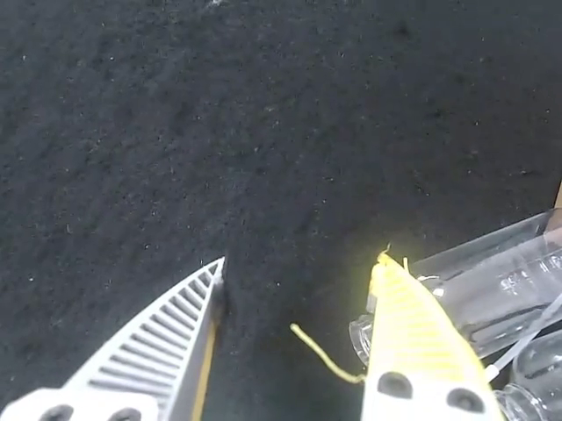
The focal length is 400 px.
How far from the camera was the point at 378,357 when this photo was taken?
8.8 cm

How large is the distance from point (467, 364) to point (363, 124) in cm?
15.7

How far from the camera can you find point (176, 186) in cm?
19.3

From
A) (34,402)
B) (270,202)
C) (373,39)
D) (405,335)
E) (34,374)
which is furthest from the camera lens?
(373,39)

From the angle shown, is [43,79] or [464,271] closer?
[464,271]

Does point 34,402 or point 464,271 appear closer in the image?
point 34,402

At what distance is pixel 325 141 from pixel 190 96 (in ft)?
0.251

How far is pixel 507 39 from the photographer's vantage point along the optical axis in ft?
0.861

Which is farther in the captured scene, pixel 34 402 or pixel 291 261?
pixel 291 261

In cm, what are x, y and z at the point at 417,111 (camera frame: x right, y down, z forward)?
(8.3, -5.4, 22.8)

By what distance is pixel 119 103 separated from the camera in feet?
0.690

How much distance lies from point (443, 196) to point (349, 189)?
0.162 feet

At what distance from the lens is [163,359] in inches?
3.46

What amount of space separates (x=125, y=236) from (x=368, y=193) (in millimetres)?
119

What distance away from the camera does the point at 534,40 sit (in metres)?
0.264

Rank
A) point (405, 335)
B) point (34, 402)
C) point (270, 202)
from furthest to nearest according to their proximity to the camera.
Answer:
1. point (270, 202)
2. point (405, 335)
3. point (34, 402)

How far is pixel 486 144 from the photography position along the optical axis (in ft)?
0.731

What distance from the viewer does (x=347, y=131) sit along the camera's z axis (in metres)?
0.217

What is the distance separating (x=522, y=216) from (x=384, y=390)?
0.550ft

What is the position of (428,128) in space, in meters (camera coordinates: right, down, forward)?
(0.088, -0.043, 0.224)

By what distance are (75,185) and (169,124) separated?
54 mm

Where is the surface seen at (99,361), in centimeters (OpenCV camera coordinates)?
(-3.6, 3.3, 8.4)

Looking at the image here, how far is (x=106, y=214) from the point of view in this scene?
18.4 cm
